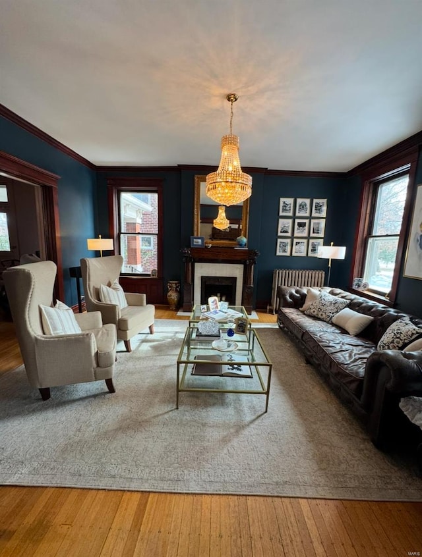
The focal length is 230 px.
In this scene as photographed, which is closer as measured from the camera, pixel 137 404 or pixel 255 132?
pixel 137 404

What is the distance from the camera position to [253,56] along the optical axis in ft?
5.70

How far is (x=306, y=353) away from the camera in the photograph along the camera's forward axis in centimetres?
266

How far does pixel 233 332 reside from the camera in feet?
8.31

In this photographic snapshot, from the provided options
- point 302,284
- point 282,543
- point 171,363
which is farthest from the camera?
point 302,284

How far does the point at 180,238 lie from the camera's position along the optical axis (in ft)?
15.3

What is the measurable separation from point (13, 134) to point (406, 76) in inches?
161

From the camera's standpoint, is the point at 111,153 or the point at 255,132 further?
the point at 111,153

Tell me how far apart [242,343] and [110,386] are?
1.40 meters

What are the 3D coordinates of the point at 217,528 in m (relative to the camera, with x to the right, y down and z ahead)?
(0.03, 1.24, 1.15)

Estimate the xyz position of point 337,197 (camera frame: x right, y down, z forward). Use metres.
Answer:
(2.50, -1.59, 4.56)

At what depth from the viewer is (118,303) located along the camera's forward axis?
3.12 meters

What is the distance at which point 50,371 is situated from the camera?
75.6 inches

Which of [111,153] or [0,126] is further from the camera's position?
[111,153]

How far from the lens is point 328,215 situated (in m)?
4.61

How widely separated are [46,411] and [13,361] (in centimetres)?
115

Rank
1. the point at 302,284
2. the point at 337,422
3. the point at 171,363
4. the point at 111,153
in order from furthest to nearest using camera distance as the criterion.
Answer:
1. the point at 302,284
2. the point at 111,153
3. the point at 171,363
4. the point at 337,422

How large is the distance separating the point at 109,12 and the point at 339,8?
139 centimetres

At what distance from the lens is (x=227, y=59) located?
178cm

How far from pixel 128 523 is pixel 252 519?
2.07 feet

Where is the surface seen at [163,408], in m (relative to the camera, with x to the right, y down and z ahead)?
(-0.39, 1.08, 1.92)

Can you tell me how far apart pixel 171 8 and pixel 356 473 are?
10.1 feet

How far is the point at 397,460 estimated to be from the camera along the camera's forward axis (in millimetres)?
1532
